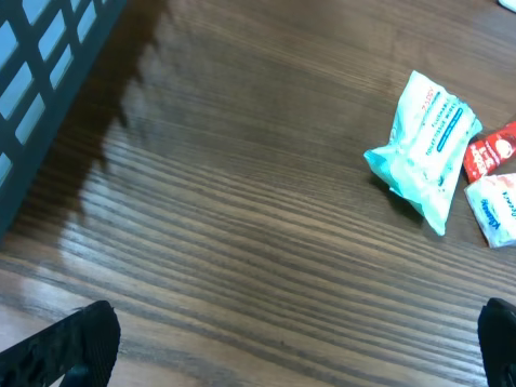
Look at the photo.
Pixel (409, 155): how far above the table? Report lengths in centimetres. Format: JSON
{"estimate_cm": 3.3}
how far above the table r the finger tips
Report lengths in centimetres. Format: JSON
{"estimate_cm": 13.1}
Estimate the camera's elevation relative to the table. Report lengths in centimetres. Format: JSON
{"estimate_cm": 22.9}
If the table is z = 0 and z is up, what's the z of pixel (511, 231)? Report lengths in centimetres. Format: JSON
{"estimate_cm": 2.8}
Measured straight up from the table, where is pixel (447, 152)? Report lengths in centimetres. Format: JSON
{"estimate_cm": 2.9}
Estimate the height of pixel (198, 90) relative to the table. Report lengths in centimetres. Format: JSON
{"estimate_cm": 0.0}
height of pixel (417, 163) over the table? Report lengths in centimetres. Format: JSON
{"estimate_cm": 3.2}
